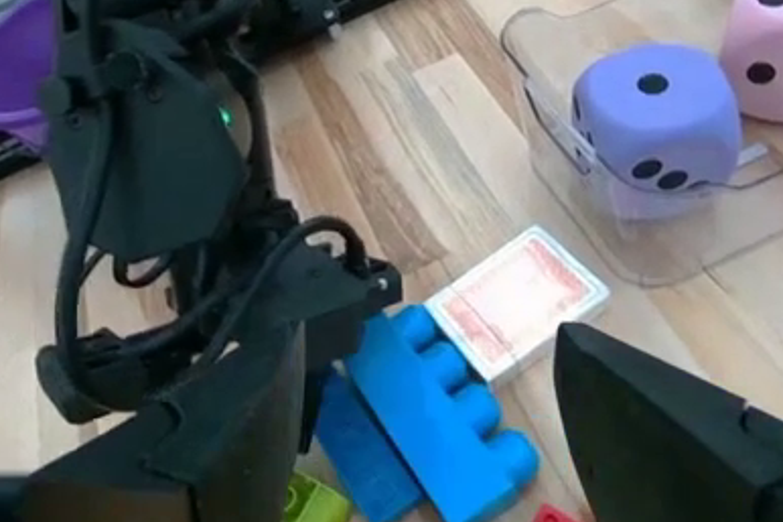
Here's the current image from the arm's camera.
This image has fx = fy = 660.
Operator: Would a robot that believes the green block at pixel (317, 508) is further left than the purple die at pixel (656, 108) in this view be mistaken?
Robot: No
Operator: To give the long blue block at pixel (471, 462) more sideways clearance from the purple die at pixel (656, 108), which way should the long blue block at pixel (471, 462) be slid in the image, right or left?
Robot: Left
Operator: Two claims: the green block at pixel (317, 508) is to the left of the long blue block at pixel (471, 462), or the green block at pixel (317, 508) is to the right of the long blue block at pixel (471, 462), from the camera's view. Which direction appears in the false claim: right or left?
Robot: Right
Operator: Cropping away the lower part of the picture bit by bit, which of the purple die at pixel (656, 108) or the long blue block at pixel (471, 462) is the last to remain?
Robot: The purple die
